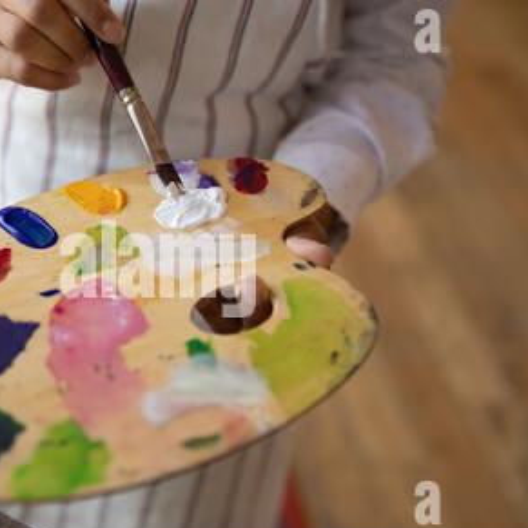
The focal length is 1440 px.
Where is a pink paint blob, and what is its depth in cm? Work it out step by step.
Position in the image: (95, 349)
Opposite edges: (89, 425), (95, 280)
Size in the image = sqrt((95 - 89)^2 + (425 - 280)^2) = 145 px
Actual size: about 9.9 cm
Depth = focal length * actual size / size in the image = 1440 * 9.9 / 145 = 98.3 cm
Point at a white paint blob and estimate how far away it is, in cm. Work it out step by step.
Position in the image: (207, 392)
Opposite edges: (144, 398), (265, 387)
Size in the image = sqrt((265 - 144)^2 + (398 - 387)^2) = 121 px
Actual size: about 8.0 cm
Depth = focal length * actual size / size in the image = 1440 * 8.0 / 121 = 95.2 cm
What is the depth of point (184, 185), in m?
1.122
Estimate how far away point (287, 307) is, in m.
1.006
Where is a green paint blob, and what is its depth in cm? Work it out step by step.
Position in the image: (311, 343)
Opposite edges: (276, 396), (342, 296)
Size in the image = sqrt((342 - 276)^2 + (396 - 296)^2) = 120 px
Actual size: about 8.1 cm
Depth = focal length * actual size / size in the image = 1440 * 8.1 / 120 = 97.2 cm
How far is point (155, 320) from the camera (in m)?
0.997
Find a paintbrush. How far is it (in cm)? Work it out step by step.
Position in the image: (136, 111)
Opposite edges: (82, 24), (180, 195)
Size in the image = sqrt((180 - 82)^2 + (195 - 24)^2) = 197 px
Actual size: about 15.0 cm
Depth = focal length * actual size / size in the image = 1440 * 15.0 / 197 = 109.6 cm
